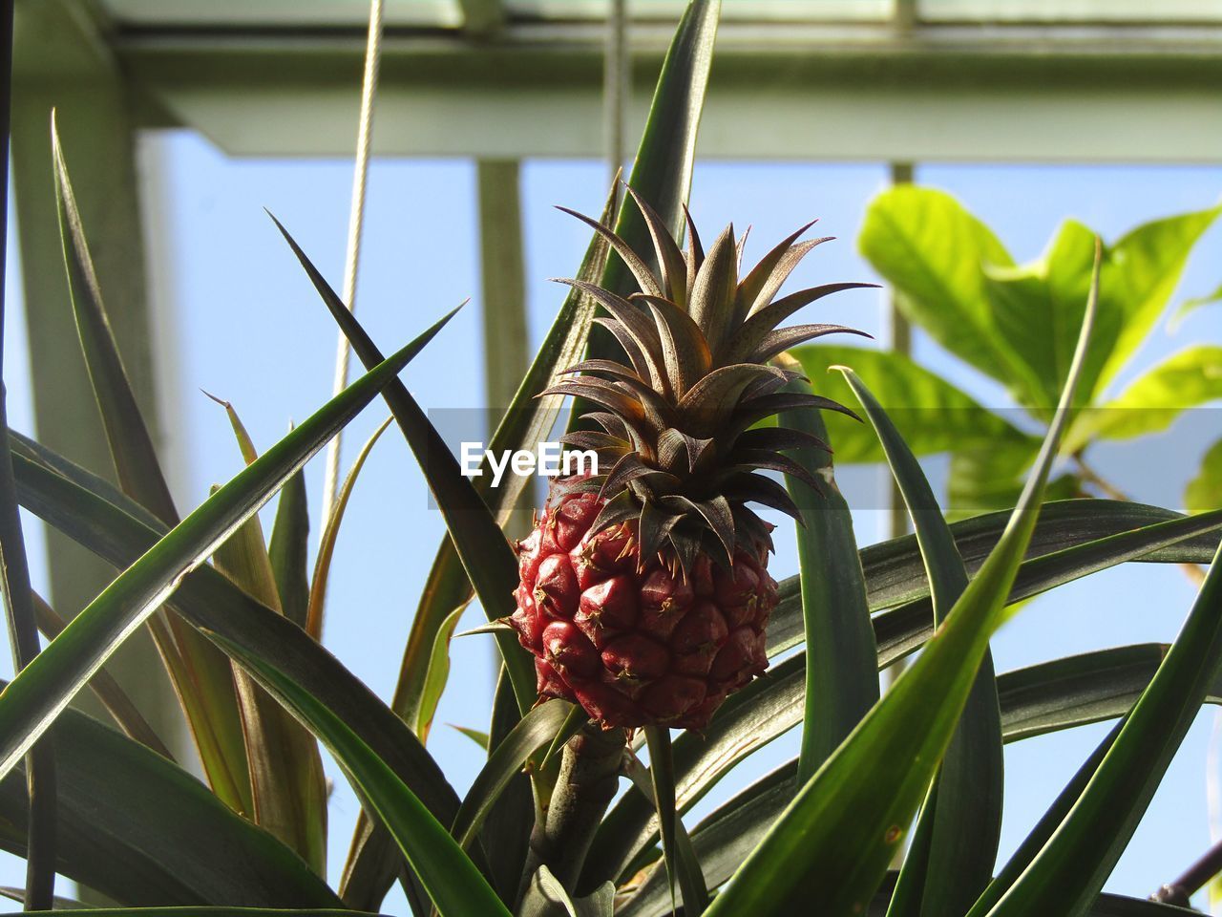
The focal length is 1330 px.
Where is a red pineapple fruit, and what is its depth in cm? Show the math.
Location: (671, 490)
Edges: (616, 725), (729, 230)
Apparent size = sqrt((729 - 616)**2 + (725 - 230)**2) = 508 px
Physical size ~ 17.4 cm
Depth = focal length * physical size / apparent size = 1330 * 17.4 / 508 = 45.6 cm
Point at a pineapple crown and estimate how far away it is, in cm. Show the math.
Location: (694, 393)
Edges: (680, 568), (690, 217)
Apparent size = sqrt((690 - 680)**2 + (568 - 217)**2) = 351 px
Physical size ~ 12.3 cm
Depth = focal length * physical size / apparent size = 1330 * 12.3 / 351 = 46.6 cm
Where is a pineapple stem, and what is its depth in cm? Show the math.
Location: (576, 804)
Edges: (519, 900), (607, 730)
Apparent size = sqrt((607 - 519)**2 + (900 - 730)**2) = 191 px
Physical size ~ 7.4 cm
Depth = focal length * physical size / apparent size = 1330 * 7.4 / 191 = 51.5 cm
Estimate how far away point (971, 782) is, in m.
0.490
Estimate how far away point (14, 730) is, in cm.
39.0
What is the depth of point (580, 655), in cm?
45.1
